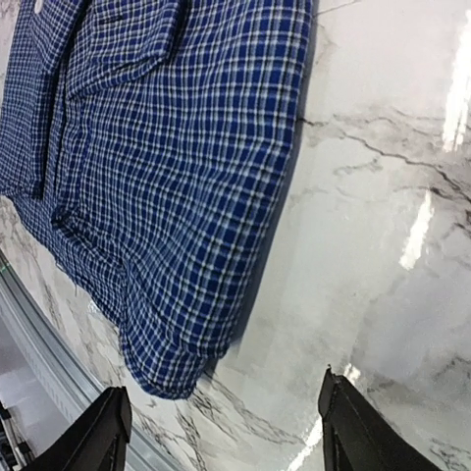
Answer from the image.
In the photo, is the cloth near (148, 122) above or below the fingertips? The cloth near (148, 122) appears above the fingertips in the photo.
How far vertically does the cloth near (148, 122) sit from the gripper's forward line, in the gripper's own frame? It's 6.9 cm up.
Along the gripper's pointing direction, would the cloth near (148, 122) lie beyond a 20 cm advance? Nope.
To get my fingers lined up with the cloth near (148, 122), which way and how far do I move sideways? That's 3.0 cm left.
